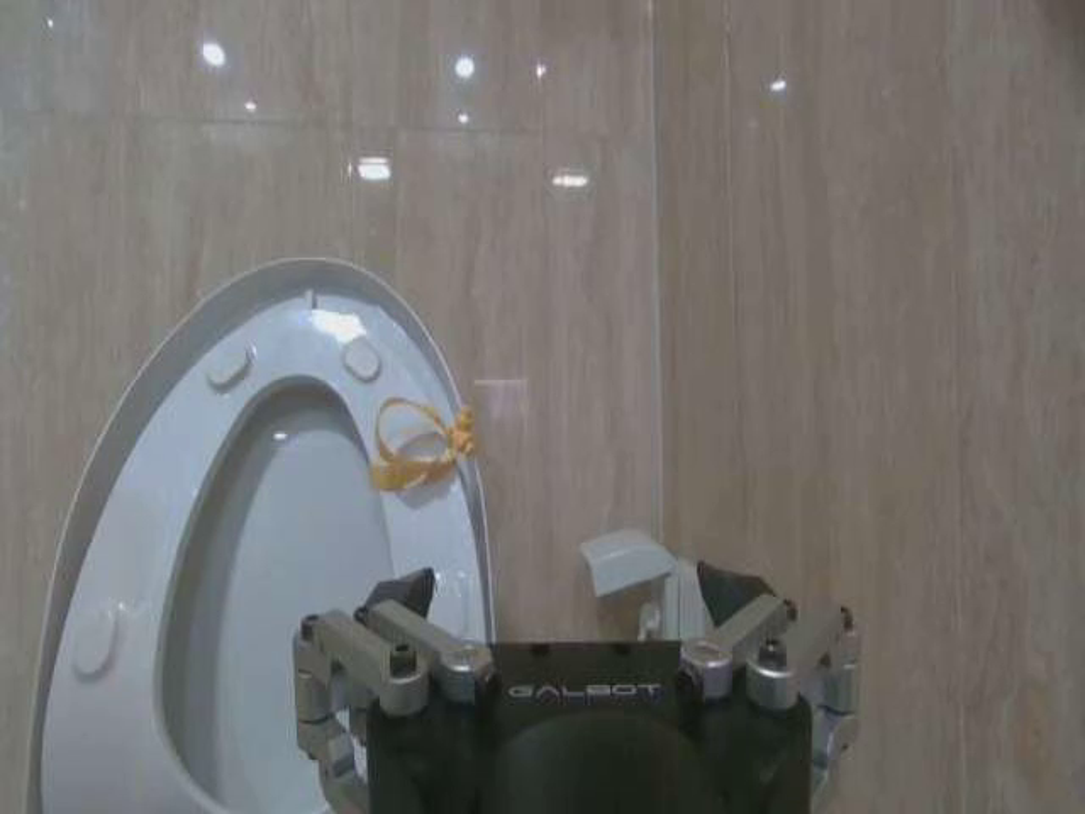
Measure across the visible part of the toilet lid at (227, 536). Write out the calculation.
Physical size ≈ 36.9 cm
Edge pixels: (65, 536), (485, 536)
Size in the image = 485 - 65 = 420 px
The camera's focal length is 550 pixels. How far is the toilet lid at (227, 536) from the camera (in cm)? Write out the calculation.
Depth = focal length * physical size / size in the image = 550 * 36.9 / 420 = 48.3 cm
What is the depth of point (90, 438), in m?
0.751
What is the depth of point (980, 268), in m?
0.362
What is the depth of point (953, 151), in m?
0.381
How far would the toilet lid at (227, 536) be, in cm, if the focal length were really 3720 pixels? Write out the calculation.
Depth = focal length * physical size / size in the image = 3720 * 36.9 / 420 = 326.8 cm
